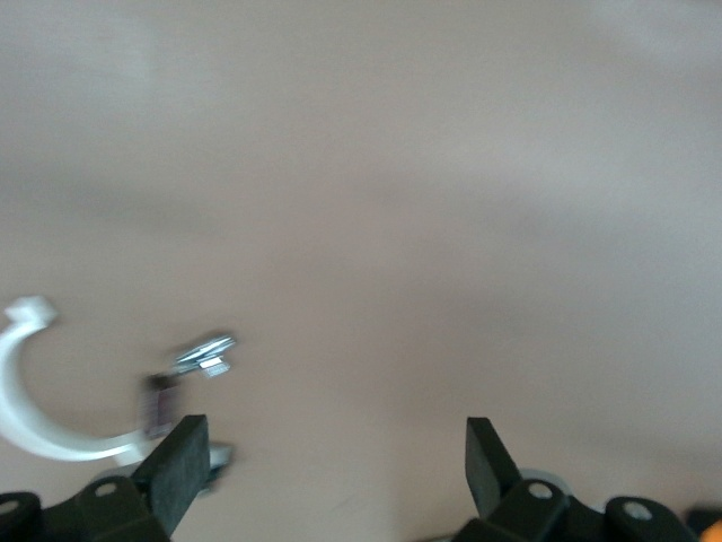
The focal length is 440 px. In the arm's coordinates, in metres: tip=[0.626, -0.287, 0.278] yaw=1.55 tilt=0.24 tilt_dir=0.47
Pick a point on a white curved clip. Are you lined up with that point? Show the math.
White curved clip: at (26, 426)
Where the gripper would land: (320, 256)
Error right in the picture ≈ -0.311 m
Error up in the picture ≈ -0.162 m
Picture right, in the arm's axes = (cos(yaw), sin(yaw)) = (cos(1.55), sin(1.55)) = (0.021, 1.000)
Picture up, in the arm's axes = (-sin(yaw), cos(yaw)) = (-1.000, 0.021)
Move = error right × picture right + error up × picture up = -0.311 × (0.021, 1.000) + (-0.162) × (-1.000, 0.021) = (0.155, -0.314) m
Goal = tip + move = (0.626, -0.287) + (0.155, -0.314) = (0.781, -0.601) m
Distance to move = √(0.155² + (-0.314)²) = 0.350 m
Lined up (within 0.02 m)? 0.350 ≥ 0.02, so no
